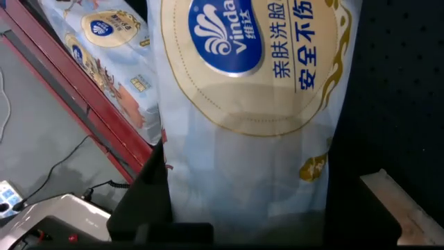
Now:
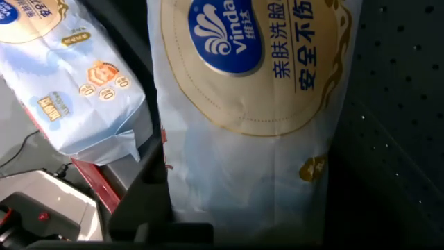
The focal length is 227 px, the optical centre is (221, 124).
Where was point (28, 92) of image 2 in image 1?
[122, 76]
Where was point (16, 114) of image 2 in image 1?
[43, 146]
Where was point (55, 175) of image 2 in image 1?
[83, 198]
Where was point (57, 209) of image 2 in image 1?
[86, 230]
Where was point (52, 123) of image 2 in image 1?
[141, 94]
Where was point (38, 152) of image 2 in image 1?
[63, 180]
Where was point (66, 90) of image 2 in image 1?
[146, 74]
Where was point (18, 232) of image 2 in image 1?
out of view
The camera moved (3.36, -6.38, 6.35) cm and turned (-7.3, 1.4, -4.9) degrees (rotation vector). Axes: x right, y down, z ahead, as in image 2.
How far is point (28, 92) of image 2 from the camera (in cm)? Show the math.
In image 1: (122, 76)
Lens distortion: small
Without the rotation = (122, 76) rotated by (7.3, -1.4, 4.9) degrees = (117, 35)
Parallax in x = 117 - 28 = 89 px
Pixels from centre = 117 - 221 = -104 px
Depth = (focal length × move right - pixels from centre × move ahead) / parallax = (227 × 3.36 - (-104) × 6.35) / 89 = (762.72 - (-660.4)) / 89 = 1423.12 / 89 = 16.0 cm
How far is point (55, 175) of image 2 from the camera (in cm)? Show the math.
In image 1: (83, 198)
Lens distortion: small
Without the rotation = (83, 198) rotated by (7.3, -1.4, 4.9) degrees = (75, 156)
Parallax in x = 75 - 55 = 20 px
Pixels from centre = 75 - 221 = -146 px
Depth = (focal length × move right - pixels from centre × move ahead) / parallax = (227 × 3.36 - (-146) × 6.35) / 20 = (762.72 - (-927.1)) / 20 = 1689.82 / 20 = 84.5 cm
